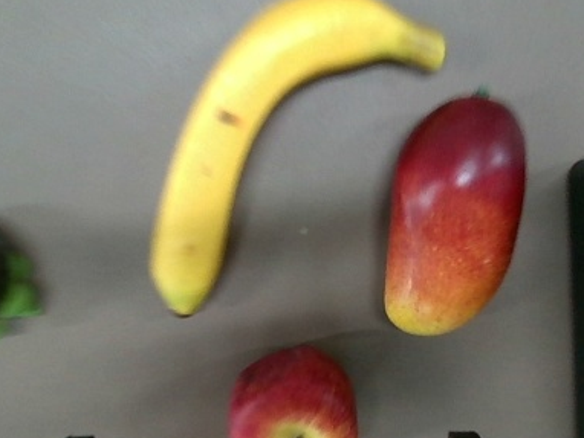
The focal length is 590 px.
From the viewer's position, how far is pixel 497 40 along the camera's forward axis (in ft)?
0.999

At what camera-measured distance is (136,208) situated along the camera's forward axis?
0.319 m

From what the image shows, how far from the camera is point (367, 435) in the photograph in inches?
13.62

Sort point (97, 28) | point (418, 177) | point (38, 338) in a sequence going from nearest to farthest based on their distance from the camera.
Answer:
1. point (418, 177)
2. point (97, 28)
3. point (38, 338)

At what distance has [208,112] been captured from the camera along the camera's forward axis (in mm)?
273

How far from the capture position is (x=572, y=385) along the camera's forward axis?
343 millimetres

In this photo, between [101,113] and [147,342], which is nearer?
[101,113]

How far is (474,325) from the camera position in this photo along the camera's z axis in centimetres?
33.5

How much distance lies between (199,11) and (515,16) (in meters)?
0.162

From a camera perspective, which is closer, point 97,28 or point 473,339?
point 97,28

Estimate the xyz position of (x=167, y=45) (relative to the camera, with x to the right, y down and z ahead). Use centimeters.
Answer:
(-6.3, -8.8, 30.3)

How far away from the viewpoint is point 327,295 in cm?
32.9

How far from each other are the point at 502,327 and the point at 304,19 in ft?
0.664

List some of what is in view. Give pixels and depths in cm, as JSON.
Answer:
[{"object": "mango", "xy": [454, 217], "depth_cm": 26.6}, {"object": "apple", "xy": [295, 423], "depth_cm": 27.8}, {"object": "banana", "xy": [246, 125], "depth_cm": 27.8}]

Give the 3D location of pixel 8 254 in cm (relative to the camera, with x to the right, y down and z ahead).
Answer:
(-14.5, 1.8, 30.6)

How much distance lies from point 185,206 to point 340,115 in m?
0.094

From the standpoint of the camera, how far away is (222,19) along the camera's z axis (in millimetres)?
301

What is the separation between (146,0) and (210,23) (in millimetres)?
33
